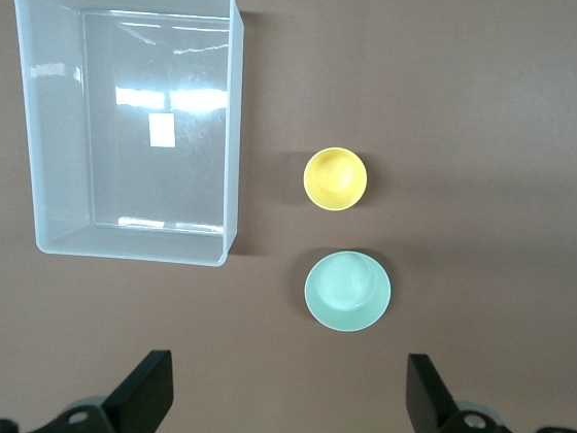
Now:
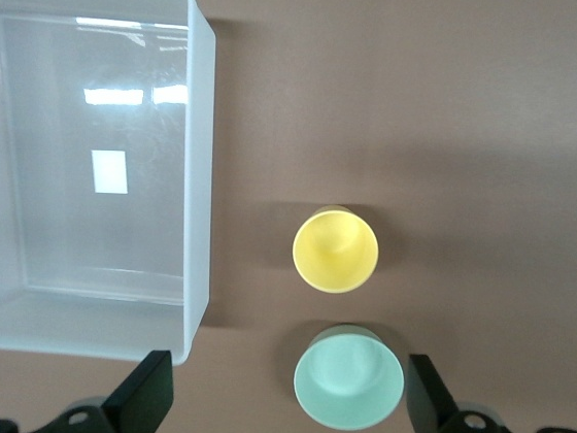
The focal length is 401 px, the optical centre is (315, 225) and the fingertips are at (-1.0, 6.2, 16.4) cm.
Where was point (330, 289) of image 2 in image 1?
[331, 216]
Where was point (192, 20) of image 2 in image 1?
[232, 12]
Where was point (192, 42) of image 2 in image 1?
[232, 29]
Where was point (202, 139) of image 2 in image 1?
[236, 100]
